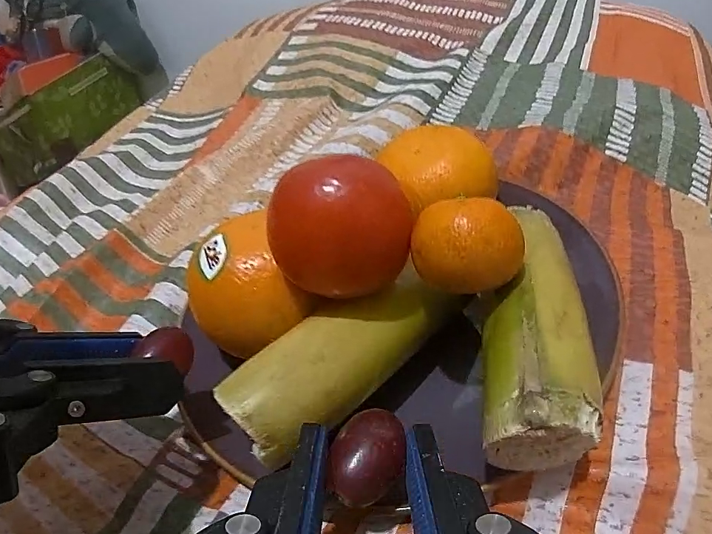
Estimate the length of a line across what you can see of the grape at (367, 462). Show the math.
Physical size ≈ 2.6 cm
Opposite edges: (367, 409), (367, 507)
Size in pixels = 507 - 409 = 98 px
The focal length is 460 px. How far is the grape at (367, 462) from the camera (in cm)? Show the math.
Depth = focal length × physical size / size in pixels = 460 × 2.6 / 98 = 12.2 cm
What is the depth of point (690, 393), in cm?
13.9
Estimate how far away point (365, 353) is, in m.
0.144
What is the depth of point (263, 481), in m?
0.095
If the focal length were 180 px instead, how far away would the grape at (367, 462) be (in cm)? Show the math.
Depth = focal length × physical size / size in pixels = 180 × 2.6 / 98 = 4.8 cm
